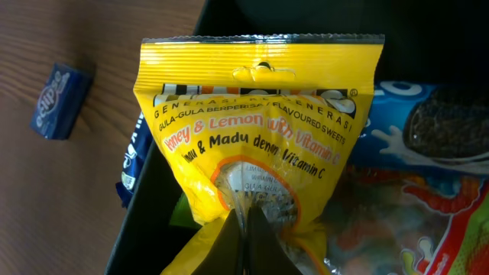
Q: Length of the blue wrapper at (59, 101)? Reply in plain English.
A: That's around 0.076 meters.
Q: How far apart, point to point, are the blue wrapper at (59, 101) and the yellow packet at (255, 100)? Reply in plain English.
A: Best guess: 0.244 meters.
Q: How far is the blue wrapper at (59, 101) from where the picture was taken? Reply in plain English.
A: 0.250 meters.
